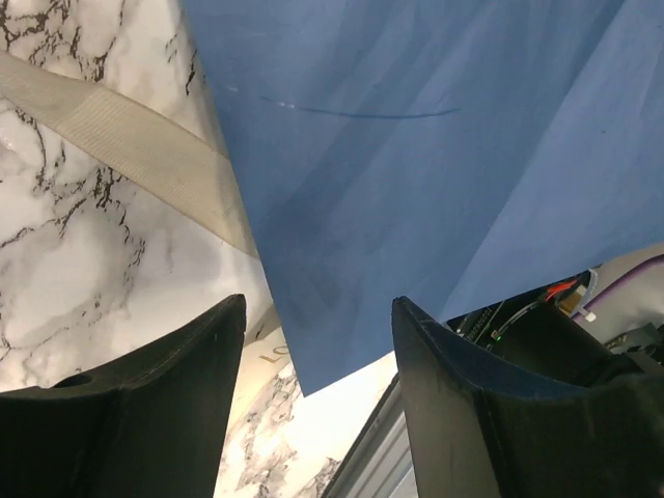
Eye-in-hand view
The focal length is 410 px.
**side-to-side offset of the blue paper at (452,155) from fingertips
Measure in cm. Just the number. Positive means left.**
-5.7

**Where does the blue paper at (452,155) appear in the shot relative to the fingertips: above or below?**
above

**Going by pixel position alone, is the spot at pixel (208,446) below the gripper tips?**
yes

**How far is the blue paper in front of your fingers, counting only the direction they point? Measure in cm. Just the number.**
6.3

